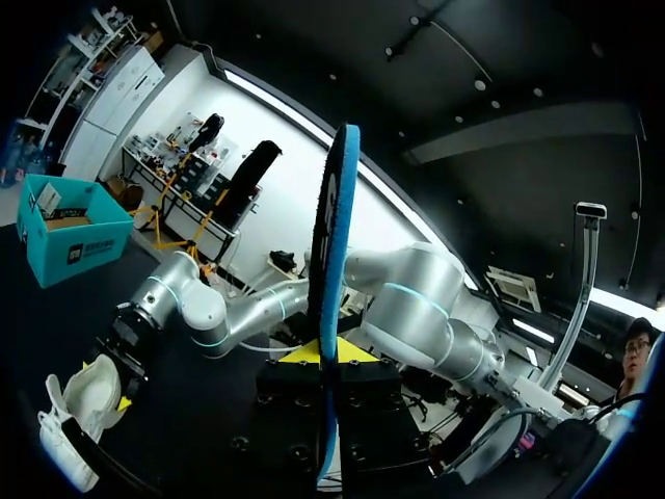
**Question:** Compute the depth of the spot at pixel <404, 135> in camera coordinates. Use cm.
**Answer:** 285 cm.

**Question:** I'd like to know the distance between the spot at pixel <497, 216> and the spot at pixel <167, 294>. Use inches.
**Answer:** 155 in.

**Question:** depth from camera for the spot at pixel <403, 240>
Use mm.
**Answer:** 3697 mm.

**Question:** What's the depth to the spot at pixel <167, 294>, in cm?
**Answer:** 35 cm.

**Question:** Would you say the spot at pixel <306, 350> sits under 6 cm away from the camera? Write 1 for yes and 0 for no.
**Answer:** 0

